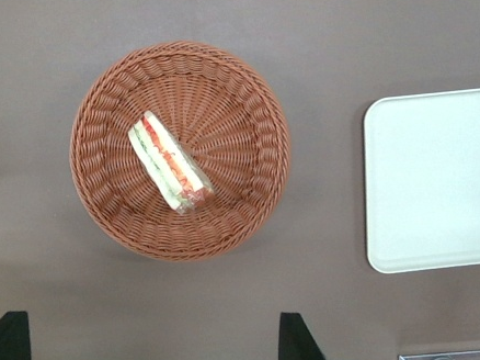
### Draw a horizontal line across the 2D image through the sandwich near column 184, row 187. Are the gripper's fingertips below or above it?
below

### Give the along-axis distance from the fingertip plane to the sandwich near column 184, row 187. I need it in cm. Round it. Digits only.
35

